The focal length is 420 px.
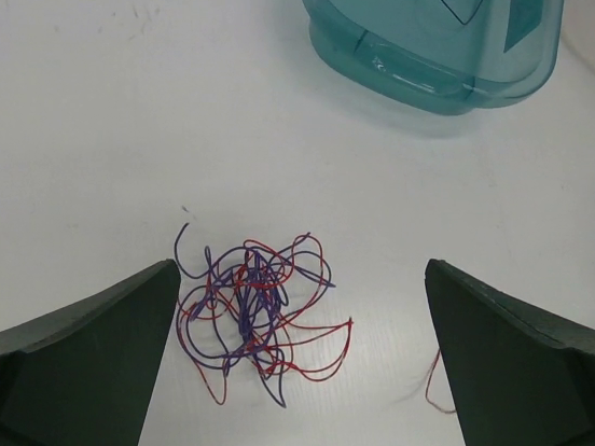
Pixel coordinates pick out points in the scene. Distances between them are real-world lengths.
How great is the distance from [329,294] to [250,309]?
0.216 ft

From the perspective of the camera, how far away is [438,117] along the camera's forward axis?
0.432 metres

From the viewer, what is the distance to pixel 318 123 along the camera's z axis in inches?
15.81

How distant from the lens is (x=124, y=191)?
346mm

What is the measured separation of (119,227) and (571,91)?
0.511 metres

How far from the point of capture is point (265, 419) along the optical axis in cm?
31.1

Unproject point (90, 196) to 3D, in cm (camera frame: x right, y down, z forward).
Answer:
(-16.6, -2.1, 33.9)

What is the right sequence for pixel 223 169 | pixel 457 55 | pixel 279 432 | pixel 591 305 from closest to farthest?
pixel 279 432, pixel 223 169, pixel 591 305, pixel 457 55

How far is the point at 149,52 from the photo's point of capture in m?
0.392

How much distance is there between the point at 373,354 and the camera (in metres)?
0.341

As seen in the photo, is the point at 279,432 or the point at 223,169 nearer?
the point at 279,432

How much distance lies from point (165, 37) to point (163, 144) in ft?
0.379

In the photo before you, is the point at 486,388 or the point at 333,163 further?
the point at 333,163

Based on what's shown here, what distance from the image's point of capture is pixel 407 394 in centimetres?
33.6

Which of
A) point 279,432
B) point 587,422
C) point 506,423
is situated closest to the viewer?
point 587,422

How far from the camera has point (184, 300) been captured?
31.6 centimetres

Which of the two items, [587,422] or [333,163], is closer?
[587,422]

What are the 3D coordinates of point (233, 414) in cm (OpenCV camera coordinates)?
(-4.7, 13.9, 30.8)

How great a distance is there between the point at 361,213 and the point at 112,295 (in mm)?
292

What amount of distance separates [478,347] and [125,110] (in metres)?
0.353

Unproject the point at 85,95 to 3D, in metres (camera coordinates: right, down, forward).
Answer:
(-0.183, -0.111, 0.367)

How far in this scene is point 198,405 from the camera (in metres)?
0.306

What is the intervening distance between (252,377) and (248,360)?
13 millimetres
